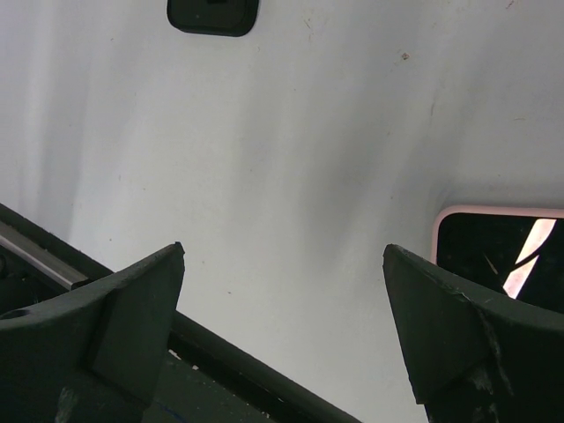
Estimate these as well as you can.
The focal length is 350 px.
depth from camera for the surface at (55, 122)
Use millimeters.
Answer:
360 millimeters
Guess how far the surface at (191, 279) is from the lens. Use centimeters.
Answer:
30.7 centimeters
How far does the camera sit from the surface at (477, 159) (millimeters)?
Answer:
202 millimeters
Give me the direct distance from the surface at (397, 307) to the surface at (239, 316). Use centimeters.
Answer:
18.5 centimeters
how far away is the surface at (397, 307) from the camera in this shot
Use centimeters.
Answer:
13.2 centimeters
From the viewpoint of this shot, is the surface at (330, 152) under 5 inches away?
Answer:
No
